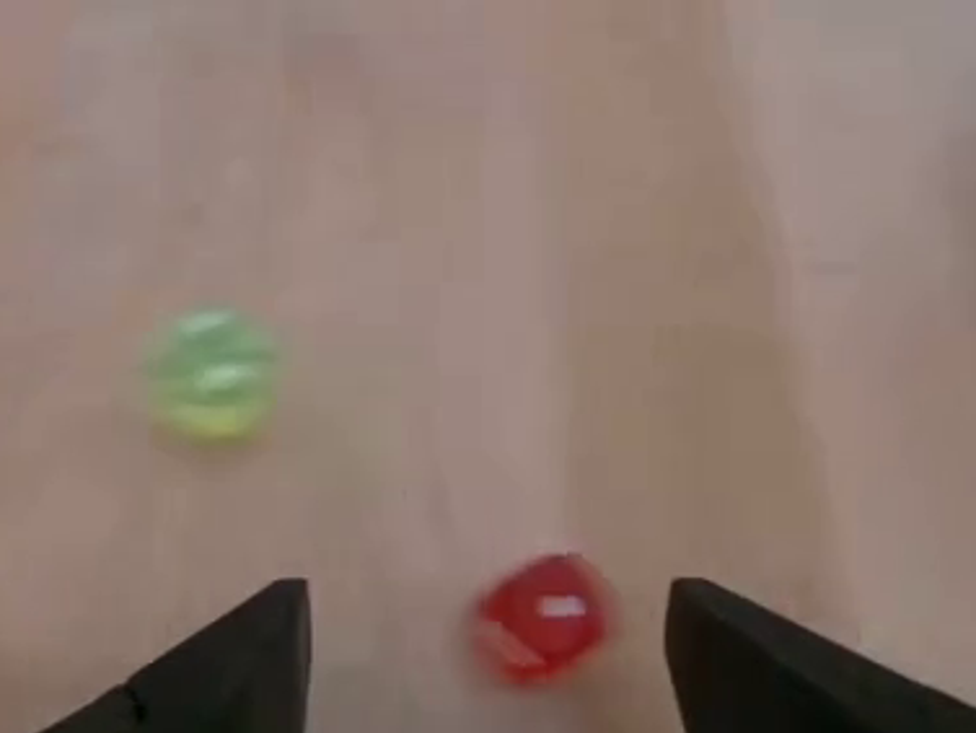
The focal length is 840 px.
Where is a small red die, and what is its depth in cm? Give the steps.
Location: (542, 612)
Edges: (483, 649), (603, 589)
Span in the image = sqrt((603 - 483)^2 + (649 - 589)^2) = 134 px
Physical span: about 1.9 cm
Depth = focal length * physical span / span in the image = 840 * 1.9 / 134 = 11.9 cm
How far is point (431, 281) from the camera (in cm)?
14.2
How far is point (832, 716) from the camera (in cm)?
7.0
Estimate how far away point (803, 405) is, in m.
0.15
